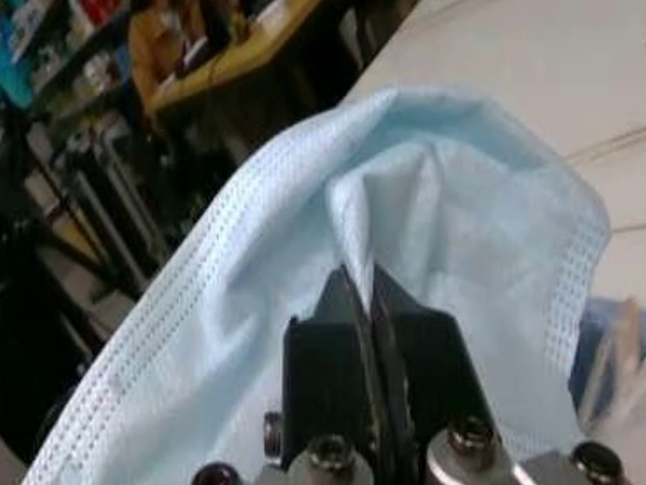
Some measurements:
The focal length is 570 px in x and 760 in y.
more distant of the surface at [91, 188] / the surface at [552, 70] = the surface at [91, 188]
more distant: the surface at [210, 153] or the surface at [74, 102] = the surface at [74, 102]
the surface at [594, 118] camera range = 0.46m
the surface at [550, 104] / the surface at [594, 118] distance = 0.05m
